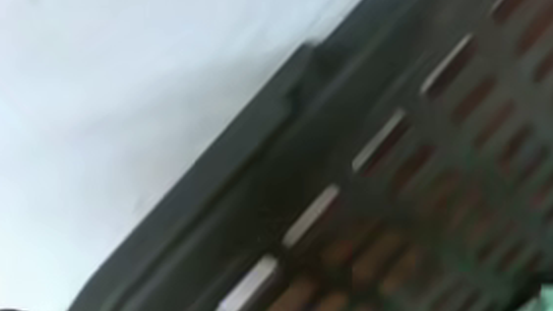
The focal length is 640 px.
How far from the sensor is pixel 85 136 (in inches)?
14.96

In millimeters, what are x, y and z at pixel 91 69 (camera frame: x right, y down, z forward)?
(-101, -48, 359)

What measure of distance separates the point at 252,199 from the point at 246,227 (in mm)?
12

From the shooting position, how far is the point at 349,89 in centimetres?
21.0

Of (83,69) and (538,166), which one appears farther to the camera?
(83,69)

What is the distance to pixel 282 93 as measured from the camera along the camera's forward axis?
0.207 meters

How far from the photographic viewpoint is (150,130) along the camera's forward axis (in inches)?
15.78

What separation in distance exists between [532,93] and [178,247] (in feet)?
0.506

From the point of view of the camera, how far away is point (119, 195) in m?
0.416

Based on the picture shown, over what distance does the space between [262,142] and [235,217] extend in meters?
0.029

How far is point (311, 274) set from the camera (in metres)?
0.256

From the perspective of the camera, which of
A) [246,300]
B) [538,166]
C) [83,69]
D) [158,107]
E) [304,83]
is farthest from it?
[158,107]

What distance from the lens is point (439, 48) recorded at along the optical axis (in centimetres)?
21.8

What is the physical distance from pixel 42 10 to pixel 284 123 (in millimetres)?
183

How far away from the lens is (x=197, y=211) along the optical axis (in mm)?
215

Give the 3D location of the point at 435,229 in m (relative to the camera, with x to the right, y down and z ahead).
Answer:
(0.070, 0.032, 0.277)

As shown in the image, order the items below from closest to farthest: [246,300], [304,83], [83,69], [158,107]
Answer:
1. [304,83]
2. [246,300]
3. [83,69]
4. [158,107]

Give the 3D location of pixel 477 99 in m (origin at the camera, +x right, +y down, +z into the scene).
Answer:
(0.078, -0.022, 0.243)

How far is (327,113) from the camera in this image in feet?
0.692

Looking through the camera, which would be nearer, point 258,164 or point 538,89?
point 258,164

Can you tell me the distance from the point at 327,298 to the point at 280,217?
0.059 metres

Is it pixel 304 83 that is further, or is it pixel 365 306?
pixel 365 306

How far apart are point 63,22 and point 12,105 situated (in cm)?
5.3
